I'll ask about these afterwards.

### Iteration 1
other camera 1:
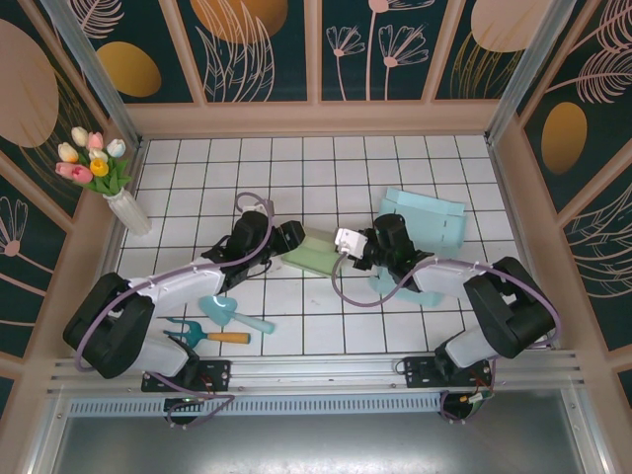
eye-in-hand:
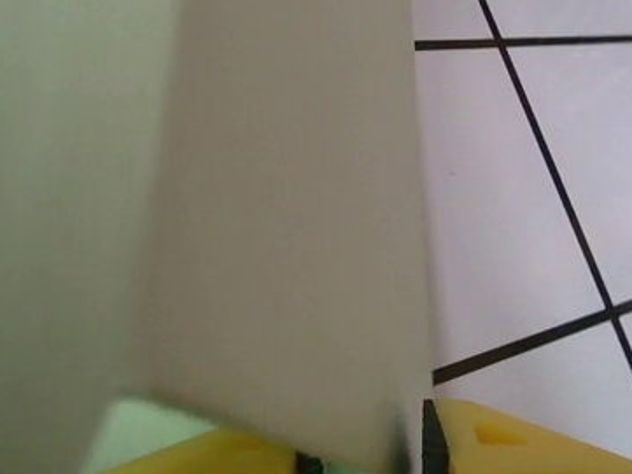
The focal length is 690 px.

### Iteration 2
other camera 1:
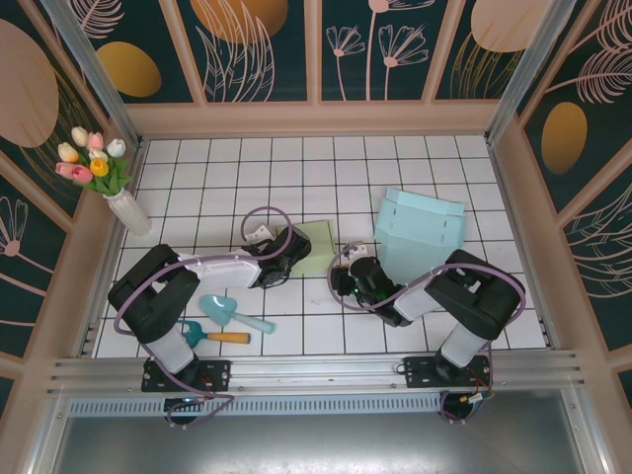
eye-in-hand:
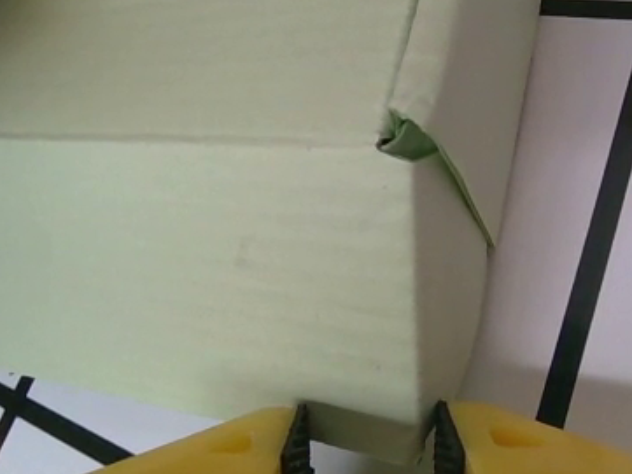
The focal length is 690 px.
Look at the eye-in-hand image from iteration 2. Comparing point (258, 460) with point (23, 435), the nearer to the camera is point (258, 460).
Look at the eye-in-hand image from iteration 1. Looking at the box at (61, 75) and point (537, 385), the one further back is point (537, 385).
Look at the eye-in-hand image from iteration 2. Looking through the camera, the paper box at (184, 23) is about 10 cm away.
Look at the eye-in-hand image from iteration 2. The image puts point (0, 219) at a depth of 12 cm.
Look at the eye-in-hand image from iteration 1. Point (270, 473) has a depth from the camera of 7 cm.
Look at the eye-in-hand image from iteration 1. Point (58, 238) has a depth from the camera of 12 cm.
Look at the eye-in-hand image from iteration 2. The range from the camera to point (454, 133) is 9 cm.
